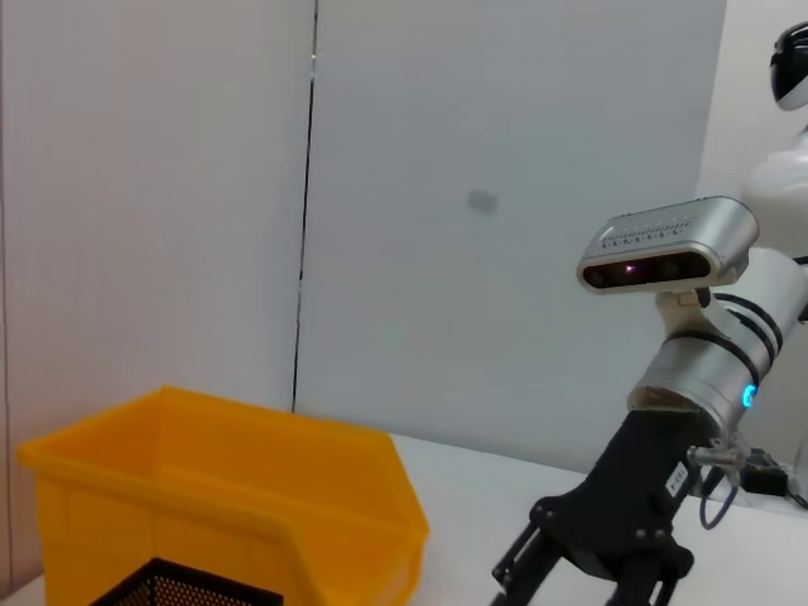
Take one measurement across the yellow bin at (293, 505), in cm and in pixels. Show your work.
Real size ~ 23.2 cm
Opposite edges: (38, 496), (415, 496)
Size in pixels = 415 - 38 = 377 px
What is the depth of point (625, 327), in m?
0.779
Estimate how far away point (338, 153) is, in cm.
83.8
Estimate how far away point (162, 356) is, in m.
0.649
